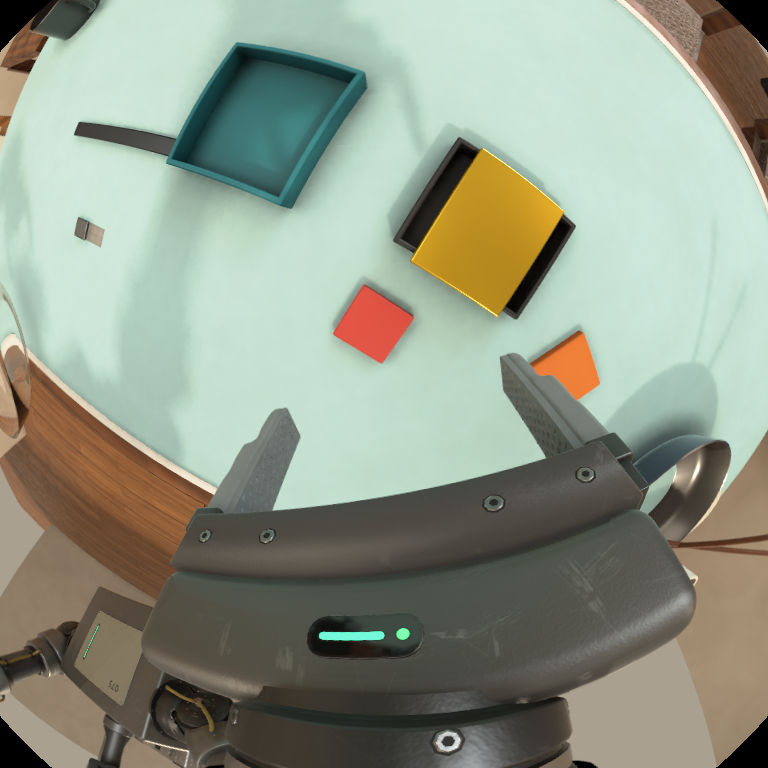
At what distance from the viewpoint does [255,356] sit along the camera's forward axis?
0.980 feet

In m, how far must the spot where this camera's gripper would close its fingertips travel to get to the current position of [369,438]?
0.197

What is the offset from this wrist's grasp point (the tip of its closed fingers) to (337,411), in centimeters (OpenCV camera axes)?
(-5.5, 2.2, 17.3)

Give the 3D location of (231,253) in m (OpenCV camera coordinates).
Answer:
(-0.147, -0.126, 0.252)

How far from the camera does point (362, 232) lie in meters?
0.246

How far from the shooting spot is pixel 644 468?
1.005ft

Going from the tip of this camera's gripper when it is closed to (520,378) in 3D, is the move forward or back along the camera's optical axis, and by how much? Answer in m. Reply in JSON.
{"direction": "back", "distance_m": 0.035}

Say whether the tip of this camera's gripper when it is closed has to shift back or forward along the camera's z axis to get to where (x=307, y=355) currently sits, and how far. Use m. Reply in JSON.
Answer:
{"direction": "forward", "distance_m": 0.145}

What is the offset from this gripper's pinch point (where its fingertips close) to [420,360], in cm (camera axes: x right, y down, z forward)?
(3.1, -3.1, 14.6)

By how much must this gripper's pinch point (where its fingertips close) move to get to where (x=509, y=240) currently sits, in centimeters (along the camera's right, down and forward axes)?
(9.8, -12.5, 6.5)

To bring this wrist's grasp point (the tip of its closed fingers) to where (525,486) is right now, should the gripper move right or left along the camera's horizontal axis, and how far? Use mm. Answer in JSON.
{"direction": "right", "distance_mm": 24}

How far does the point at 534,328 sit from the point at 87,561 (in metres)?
5.353

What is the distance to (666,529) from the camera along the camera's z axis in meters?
0.408

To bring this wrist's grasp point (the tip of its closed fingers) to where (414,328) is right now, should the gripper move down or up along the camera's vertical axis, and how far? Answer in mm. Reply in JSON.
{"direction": "up", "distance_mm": 60}

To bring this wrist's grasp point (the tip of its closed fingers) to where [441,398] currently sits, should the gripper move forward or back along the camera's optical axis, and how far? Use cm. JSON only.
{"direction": "forward", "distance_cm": 16.4}

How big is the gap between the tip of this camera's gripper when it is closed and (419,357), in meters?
0.151

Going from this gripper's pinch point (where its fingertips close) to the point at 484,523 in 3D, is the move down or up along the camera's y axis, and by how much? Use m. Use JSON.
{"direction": "down", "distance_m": 0.018}

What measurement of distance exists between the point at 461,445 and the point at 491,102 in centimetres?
36.6

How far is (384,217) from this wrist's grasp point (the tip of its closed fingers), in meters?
0.176

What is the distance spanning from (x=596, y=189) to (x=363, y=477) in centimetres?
42.3
